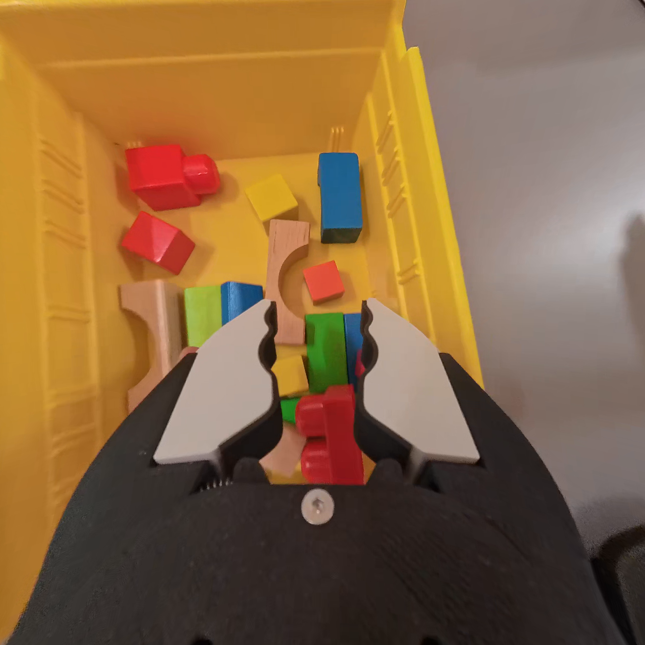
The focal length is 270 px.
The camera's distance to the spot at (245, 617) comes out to 0.038 m.
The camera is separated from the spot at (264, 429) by 0.070 m.
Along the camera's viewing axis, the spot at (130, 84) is 0.165 m out.
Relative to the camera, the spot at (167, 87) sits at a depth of 0.169 m.
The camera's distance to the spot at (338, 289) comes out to 0.200 m.
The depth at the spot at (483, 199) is 0.246 m.
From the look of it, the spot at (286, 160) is 0.234 m from the camera.
